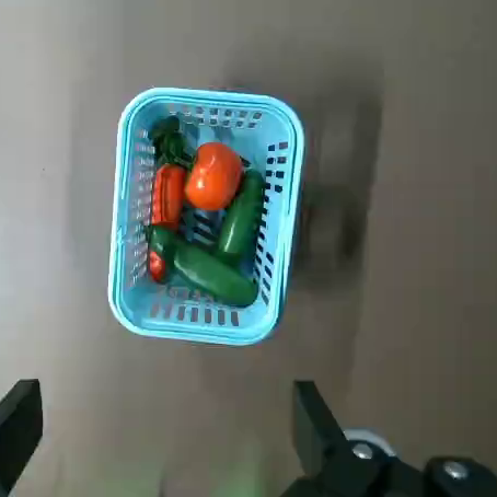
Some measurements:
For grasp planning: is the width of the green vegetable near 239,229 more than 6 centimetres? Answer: no
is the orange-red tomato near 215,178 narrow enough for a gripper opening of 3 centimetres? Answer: no
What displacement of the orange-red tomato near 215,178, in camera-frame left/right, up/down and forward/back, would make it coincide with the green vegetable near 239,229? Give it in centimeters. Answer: right: 3.4 / down: 6.2 / forward: 4.2
